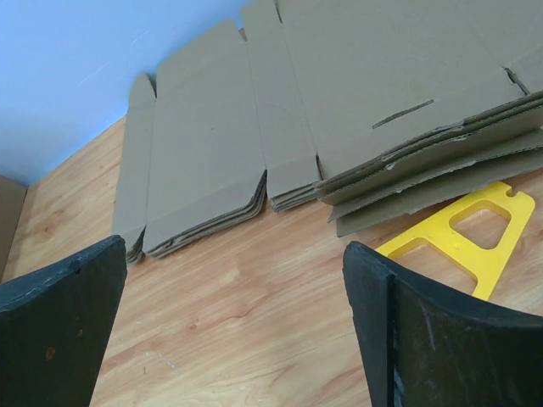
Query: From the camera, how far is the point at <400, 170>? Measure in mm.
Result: 283 millimeters.
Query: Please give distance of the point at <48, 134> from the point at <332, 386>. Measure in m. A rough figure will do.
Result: 0.65 meters.
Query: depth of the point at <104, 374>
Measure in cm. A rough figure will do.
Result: 40 centimeters.
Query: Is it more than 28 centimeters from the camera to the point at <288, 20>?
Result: Yes.
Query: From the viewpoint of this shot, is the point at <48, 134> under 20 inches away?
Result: No.
